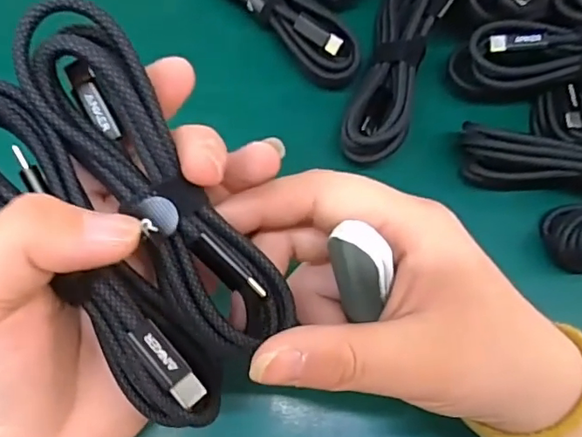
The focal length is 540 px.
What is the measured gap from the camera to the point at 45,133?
150 millimetres

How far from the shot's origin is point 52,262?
124 millimetres

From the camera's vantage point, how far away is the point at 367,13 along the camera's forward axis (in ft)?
1.075

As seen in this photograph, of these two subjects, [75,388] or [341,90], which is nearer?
[75,388]

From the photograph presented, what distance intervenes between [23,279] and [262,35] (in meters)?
0.218

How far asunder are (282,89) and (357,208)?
0.484 ft

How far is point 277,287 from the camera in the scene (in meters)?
0.165

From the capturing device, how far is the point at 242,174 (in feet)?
0.561

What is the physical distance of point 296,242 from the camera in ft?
0.619

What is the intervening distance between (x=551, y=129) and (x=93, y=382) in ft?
0.863

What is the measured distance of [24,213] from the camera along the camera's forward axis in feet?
0.398

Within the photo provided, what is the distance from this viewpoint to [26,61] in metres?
0.148

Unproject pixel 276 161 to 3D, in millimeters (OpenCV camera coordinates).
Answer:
(-6, -16, 172)

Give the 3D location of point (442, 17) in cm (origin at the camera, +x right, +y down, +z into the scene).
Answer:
(7.1, -9.6, 29.7)

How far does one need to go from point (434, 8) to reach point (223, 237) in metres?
0.194

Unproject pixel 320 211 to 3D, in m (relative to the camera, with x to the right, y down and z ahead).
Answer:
(0.008, -0.001, 0.172)

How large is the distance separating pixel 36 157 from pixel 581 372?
184 mm

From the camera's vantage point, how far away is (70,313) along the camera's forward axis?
154 mm

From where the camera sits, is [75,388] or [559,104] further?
[559,104]

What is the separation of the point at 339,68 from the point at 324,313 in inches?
5.57
